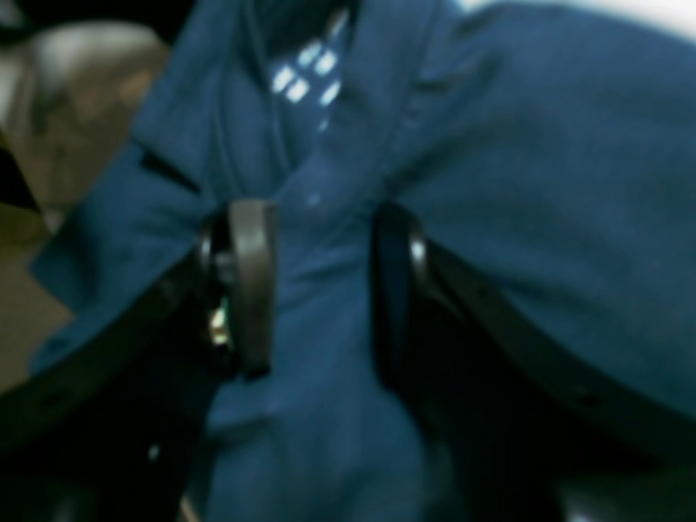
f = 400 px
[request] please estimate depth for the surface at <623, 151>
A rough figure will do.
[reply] 12 centimeters.
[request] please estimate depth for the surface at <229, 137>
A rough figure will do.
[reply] 12 centimeters.
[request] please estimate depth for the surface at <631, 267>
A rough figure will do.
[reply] 11 centimeters.
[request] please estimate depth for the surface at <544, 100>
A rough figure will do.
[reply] 12 centimeters.
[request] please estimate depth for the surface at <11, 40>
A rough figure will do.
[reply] 17 centimeters.
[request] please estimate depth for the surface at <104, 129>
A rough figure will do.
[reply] 16 centimeters.
